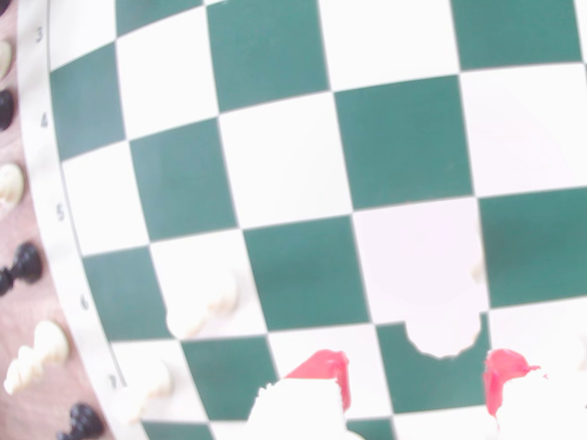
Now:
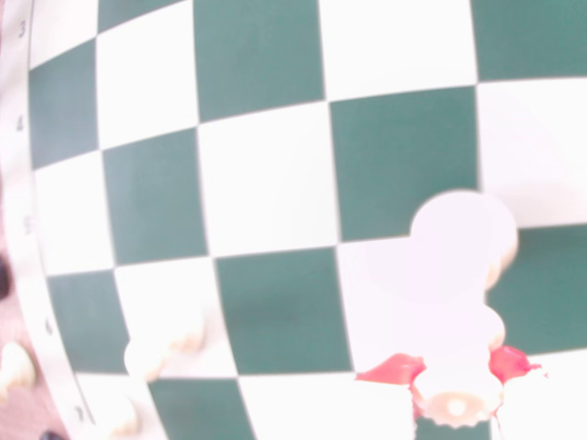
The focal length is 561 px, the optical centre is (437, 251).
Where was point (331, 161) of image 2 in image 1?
[340, 142]
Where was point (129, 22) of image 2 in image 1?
[151, 26]
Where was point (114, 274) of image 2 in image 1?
[149, 249]
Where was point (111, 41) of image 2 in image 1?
[131, 43]
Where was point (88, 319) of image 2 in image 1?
[123, 293]
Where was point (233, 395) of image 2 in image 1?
[263, 350]
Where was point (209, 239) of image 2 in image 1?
[237, 214]
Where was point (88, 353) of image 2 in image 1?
[124, 323]
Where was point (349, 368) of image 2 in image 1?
[368, 320]
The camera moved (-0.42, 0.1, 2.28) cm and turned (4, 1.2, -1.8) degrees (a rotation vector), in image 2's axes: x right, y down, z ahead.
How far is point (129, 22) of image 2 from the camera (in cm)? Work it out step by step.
Match in image 1: (151, 26)
Lens distortion: too large to triangulate
Depth ≈ 12.9 cm
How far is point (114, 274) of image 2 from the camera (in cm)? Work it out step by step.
Match in image 1: (149, 249)
Lens distortion: too large to triangulate
Depth ≈ 15.2 cm
